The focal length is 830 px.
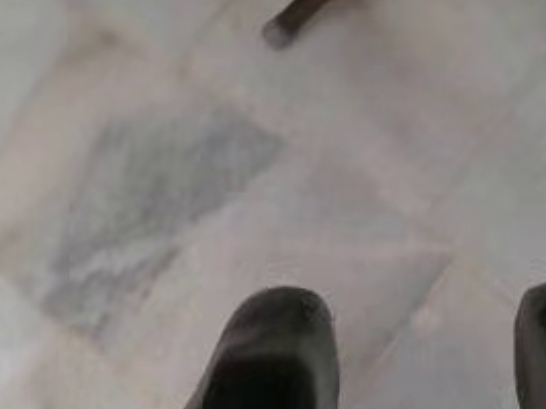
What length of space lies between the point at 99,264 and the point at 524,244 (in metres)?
0.39

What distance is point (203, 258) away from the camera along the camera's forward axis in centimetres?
75.1

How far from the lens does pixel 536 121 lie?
691 mm

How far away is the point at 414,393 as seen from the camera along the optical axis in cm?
65.4

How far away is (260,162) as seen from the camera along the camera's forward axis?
764mm

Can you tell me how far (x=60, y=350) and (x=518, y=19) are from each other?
0.51m

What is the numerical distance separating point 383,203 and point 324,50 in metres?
0.17

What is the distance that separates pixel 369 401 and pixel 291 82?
0.30m

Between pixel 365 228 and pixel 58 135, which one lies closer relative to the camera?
pixel 365 228

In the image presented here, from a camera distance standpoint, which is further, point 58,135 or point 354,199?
point 58,135

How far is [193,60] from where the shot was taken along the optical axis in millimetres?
830

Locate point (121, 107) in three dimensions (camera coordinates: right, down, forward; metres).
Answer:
(-0.147, -0.094, 0.838)

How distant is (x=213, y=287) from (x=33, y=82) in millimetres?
310

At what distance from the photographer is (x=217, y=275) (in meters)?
0.74

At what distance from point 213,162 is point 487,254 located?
0.27m

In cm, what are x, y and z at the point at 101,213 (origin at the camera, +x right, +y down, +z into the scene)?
(-16.2, 1.0, 80.3)

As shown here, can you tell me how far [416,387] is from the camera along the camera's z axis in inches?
25.80

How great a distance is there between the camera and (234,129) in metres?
0.79

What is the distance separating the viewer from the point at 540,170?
2.222 feet

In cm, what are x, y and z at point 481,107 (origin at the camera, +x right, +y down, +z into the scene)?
(18.0, -8.3, 71.0)
